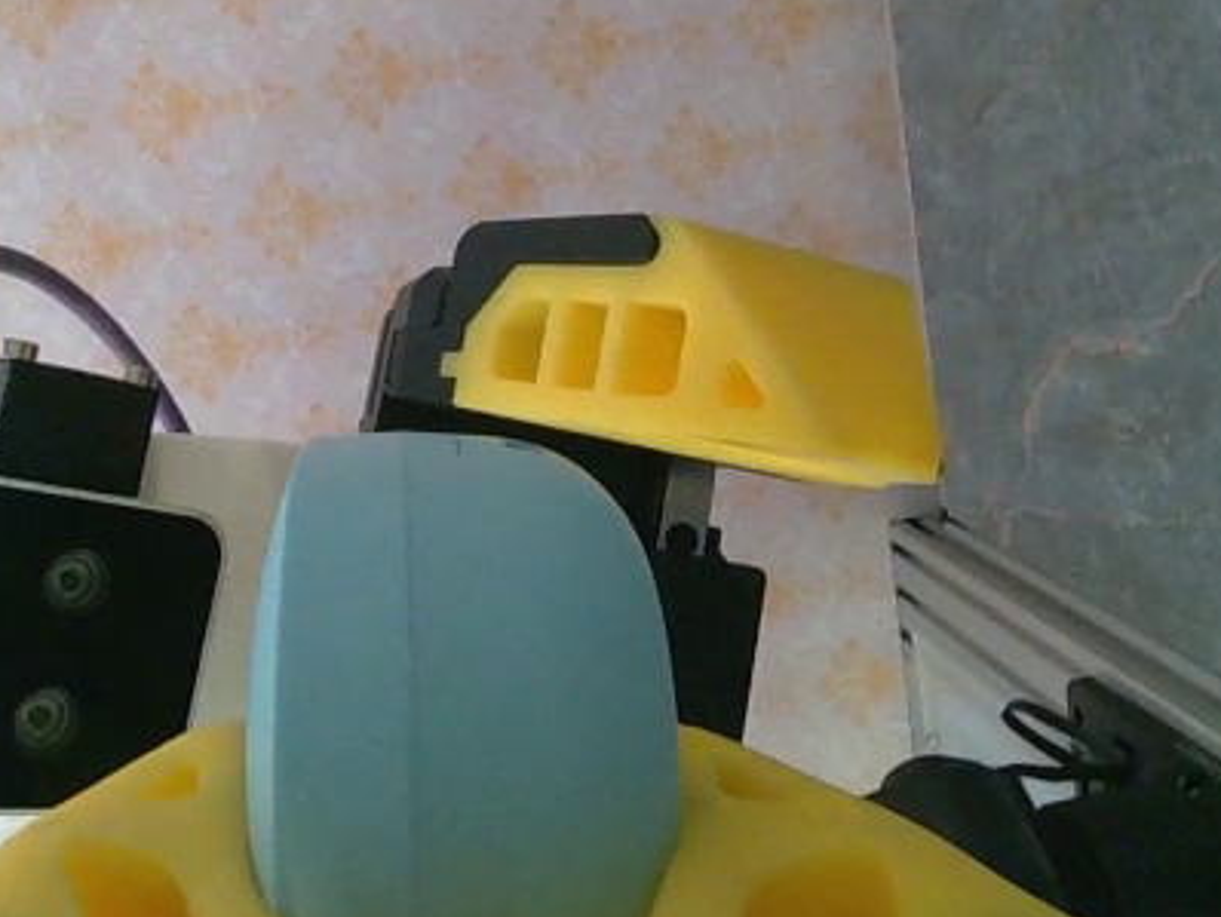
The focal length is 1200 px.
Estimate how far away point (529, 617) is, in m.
0.074
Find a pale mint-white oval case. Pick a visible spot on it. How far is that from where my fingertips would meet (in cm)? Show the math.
Where the fingertips would meet: pixel (498, 799), depth ~ 9.3 cm
Pale mint-white oval case: pixel (464, 734), depth ~ 6.9 cm
Ahead = object depth - fingertip depth = 6.9 - 9.3 = -2.4 cm
Right of the fingertips ~ -0.2 cm
Down from the fingertips ~ -1.3 cm
Straight-line distance = sqrt(ahead**2 + right**2 + down**2) = sqrt((-2.4)**2 + (-0.2)**2 + (-1.3)**2) = 2.7 cm
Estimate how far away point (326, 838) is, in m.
0.071
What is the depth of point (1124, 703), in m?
0.519
